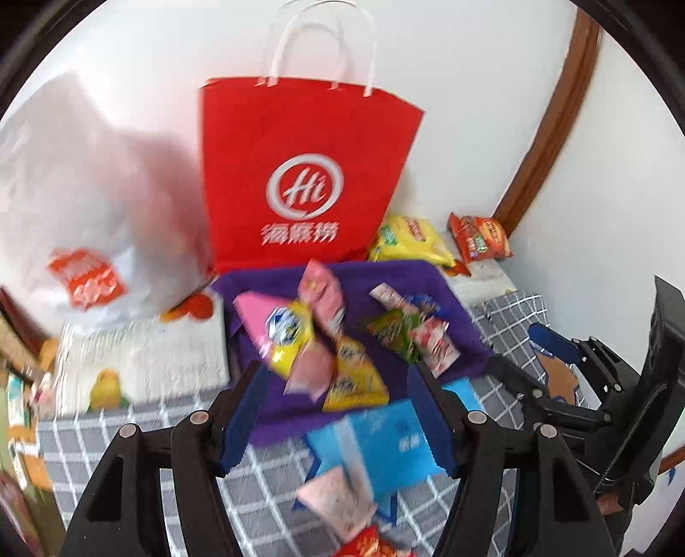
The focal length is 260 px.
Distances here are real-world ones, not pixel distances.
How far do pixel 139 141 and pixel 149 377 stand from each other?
29.9 cm

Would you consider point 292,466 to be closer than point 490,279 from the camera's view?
Yes

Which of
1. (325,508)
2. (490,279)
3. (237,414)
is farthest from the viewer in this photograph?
(490,279)

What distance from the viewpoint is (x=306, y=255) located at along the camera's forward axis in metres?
0.356

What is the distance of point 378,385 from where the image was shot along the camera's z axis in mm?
260

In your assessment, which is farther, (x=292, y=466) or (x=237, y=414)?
(x=292, y=466)

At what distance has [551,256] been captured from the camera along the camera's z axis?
0.503 meters

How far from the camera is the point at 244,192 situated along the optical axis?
0.255m

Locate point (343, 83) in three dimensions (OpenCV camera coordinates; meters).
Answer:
(0.008, -0.277, 0.259)

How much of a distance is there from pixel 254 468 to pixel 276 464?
2.4 cm

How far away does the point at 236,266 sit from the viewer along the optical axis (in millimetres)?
332

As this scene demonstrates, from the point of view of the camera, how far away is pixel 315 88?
18.5cm

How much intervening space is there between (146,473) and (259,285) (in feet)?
1.018

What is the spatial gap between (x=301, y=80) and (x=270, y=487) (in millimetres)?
463

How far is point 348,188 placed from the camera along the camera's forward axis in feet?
0.956

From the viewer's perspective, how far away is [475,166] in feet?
1.521

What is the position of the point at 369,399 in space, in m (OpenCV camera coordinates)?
(0.032, 0.104, 0.254)
